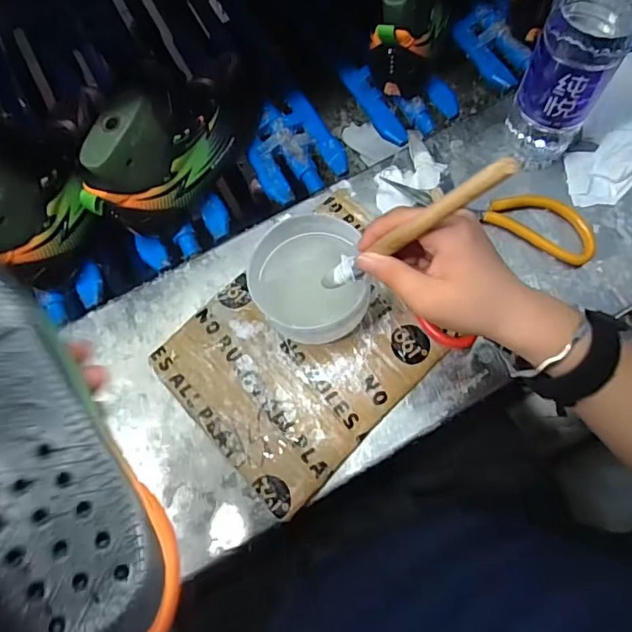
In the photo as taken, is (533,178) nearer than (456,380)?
No

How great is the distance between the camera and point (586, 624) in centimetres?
21.3

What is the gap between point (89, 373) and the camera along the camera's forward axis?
0.867 feet

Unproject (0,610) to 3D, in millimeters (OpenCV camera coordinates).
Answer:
(-123, 114, 214)

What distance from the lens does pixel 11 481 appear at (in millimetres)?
240

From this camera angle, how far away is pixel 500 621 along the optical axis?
0.743 ft

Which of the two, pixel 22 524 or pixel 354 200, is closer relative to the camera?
pixel 22 524

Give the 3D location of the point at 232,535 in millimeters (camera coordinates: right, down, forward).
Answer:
(-65, 172, 420)

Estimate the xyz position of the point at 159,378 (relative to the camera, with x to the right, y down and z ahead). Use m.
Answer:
(-0.135, 0.053, 0.452)

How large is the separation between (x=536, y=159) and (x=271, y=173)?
0.886 ft

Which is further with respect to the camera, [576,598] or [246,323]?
[246,323]

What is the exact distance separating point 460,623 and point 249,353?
0.856ft

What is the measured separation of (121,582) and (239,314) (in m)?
0.248

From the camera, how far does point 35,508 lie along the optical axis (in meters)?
0.239

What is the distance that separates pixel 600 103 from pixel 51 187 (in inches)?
21.30

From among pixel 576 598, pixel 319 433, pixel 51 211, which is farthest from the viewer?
pixel 51 211

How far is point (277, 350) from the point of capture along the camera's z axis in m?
0.441

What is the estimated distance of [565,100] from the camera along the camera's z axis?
0.385 m

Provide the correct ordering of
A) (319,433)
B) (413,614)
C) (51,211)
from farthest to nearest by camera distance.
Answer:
(51,211) > (319,433) > (413,614)

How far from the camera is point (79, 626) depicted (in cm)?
22.5

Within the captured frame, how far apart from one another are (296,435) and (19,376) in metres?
0.217

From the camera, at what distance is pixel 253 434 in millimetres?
424

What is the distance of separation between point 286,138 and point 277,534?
0.389 metres
